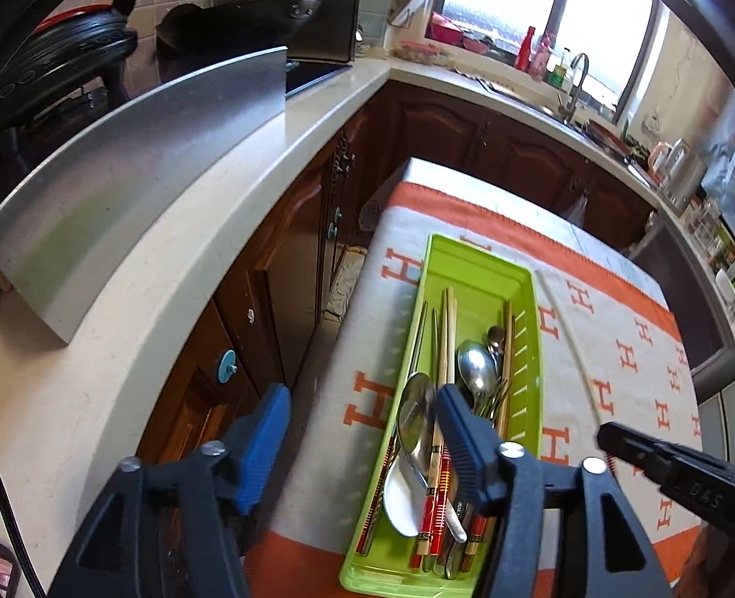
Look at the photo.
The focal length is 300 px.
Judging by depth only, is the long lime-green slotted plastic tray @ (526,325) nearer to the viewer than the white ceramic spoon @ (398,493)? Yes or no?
No
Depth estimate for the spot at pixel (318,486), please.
0.179 m
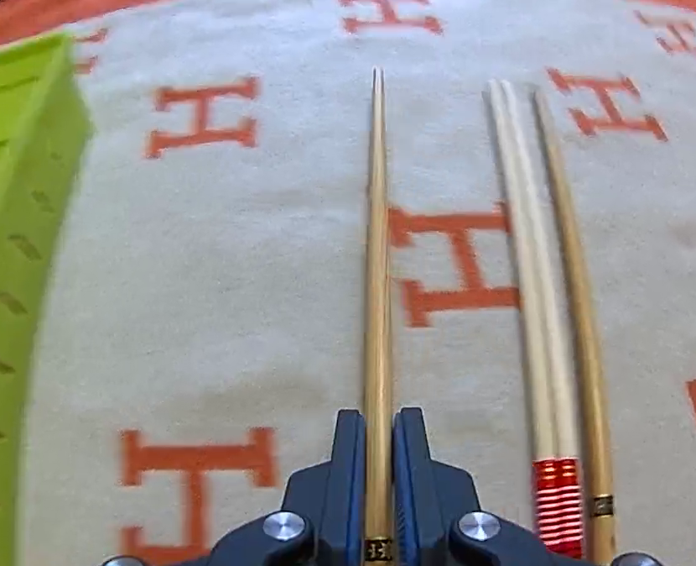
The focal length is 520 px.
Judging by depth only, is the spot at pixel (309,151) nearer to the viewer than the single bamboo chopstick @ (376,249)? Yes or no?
No
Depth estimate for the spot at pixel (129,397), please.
0.145 m
